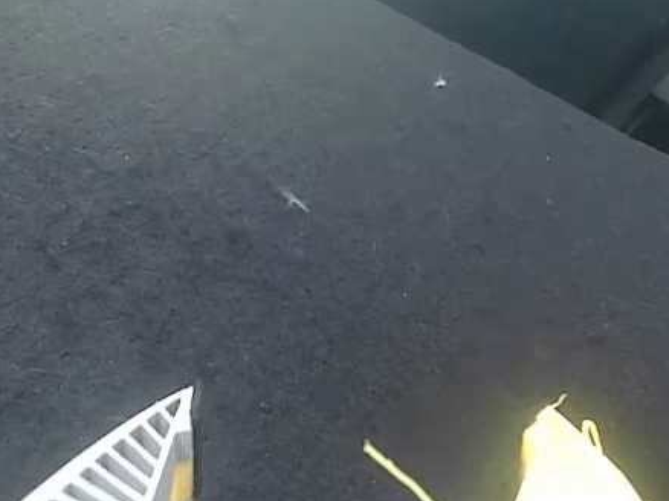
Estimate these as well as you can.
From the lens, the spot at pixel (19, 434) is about 193 mm away.
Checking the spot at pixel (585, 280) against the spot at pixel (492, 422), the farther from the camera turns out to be the spot at pixel (585, 280).
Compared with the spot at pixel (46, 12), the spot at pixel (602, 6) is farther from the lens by 287 mm.
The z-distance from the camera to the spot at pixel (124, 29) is 334 mm.
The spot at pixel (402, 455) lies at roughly 228 mm from the camera.
